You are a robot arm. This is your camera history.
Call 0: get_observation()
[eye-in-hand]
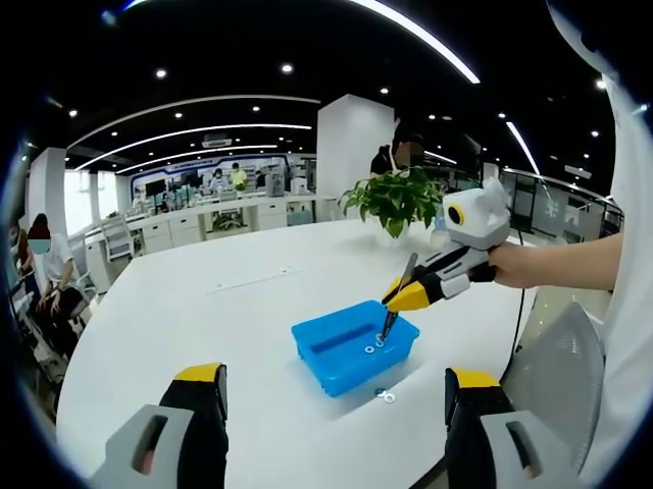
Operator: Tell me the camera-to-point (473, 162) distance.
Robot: 1.54 m
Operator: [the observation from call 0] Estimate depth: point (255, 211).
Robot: 2.62 m
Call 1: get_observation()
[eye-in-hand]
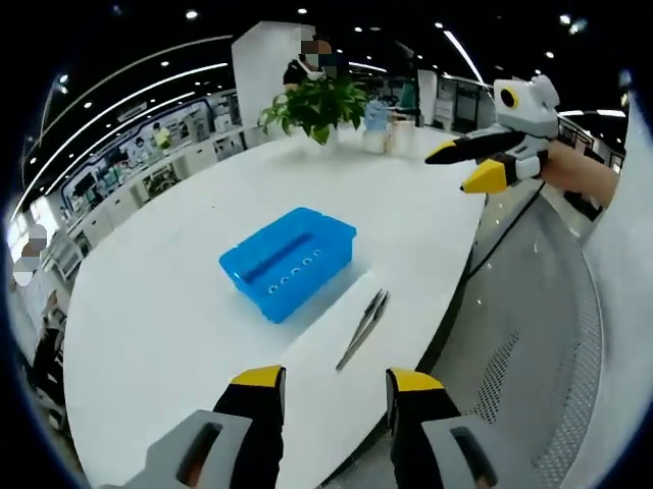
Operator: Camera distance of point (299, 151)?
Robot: 0.83 m
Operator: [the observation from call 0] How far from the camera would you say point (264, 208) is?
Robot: 2.56 m
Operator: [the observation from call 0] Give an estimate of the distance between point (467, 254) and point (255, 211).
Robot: 2.79 m
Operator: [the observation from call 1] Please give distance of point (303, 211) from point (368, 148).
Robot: 0.54 m
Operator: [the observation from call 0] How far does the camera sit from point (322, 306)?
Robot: 0.46 m
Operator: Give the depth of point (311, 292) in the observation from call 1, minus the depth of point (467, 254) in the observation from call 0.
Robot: 0.06 m
